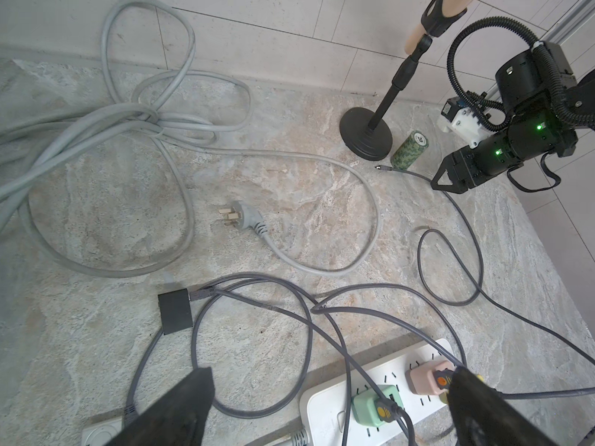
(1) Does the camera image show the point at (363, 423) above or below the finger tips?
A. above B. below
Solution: B.
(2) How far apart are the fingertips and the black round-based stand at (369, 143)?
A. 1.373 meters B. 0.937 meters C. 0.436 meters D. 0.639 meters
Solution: C.
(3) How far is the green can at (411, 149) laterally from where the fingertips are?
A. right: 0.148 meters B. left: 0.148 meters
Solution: A.
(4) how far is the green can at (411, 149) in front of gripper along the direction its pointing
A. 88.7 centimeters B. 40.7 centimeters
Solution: B.
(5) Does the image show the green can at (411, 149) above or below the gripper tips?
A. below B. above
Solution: B.
